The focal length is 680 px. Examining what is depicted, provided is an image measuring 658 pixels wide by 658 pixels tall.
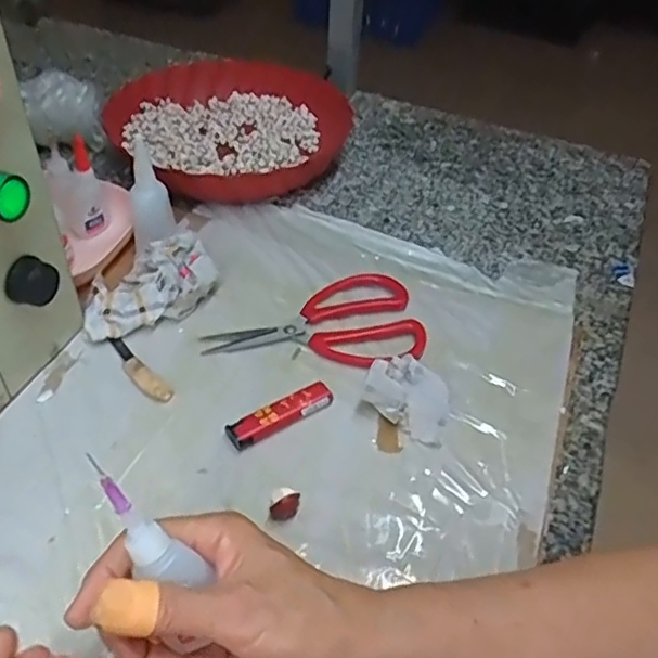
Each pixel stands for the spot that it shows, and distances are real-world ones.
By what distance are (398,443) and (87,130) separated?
47.9cm

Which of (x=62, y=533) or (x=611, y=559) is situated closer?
(x=611, y=559)

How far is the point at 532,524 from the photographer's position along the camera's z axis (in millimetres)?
424

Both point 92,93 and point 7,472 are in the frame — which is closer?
point 7,472

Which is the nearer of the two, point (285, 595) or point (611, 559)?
point (285, 595)

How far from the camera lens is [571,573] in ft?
1.118

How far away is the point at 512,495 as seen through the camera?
0.436m

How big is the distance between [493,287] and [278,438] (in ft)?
0.847

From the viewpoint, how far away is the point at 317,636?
283 mm

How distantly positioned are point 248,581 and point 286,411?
0.177m

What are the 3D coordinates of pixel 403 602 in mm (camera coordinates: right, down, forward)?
(34, 125, 312)

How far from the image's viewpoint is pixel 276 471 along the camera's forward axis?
431 mm

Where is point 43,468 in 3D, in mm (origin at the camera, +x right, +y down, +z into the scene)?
(-182, 89, 433)

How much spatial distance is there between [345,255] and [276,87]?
0.300 metres

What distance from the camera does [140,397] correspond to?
47.8 cm

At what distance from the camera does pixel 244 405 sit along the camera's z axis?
1.540ft

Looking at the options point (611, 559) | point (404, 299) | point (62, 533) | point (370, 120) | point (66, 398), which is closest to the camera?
point (611, 559)

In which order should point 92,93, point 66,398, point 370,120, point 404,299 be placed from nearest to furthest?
point 66,398 < point 404,299 < point 92,93 < point 370,120

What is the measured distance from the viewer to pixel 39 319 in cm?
47.7

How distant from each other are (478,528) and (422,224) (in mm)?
331

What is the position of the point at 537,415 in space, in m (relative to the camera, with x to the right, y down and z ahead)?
(0.150, 0.062, 0.488)

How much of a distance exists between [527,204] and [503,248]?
0.289 feet

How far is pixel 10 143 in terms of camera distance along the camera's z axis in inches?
15.67
